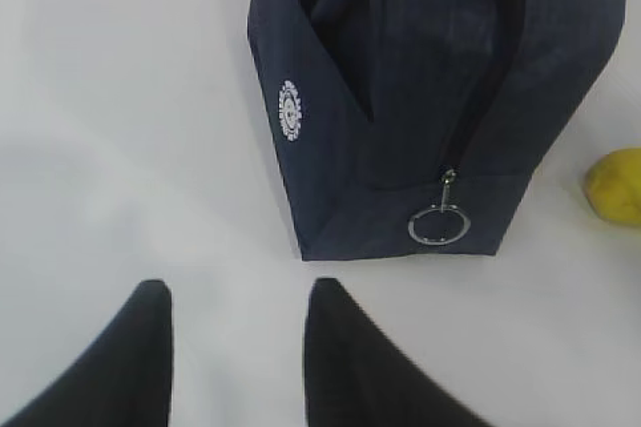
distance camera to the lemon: 381 mm.
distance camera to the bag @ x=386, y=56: 266 mm.
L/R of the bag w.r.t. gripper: Right.
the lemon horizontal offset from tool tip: 226 mm to the right.
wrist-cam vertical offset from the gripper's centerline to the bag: 14 mm up.
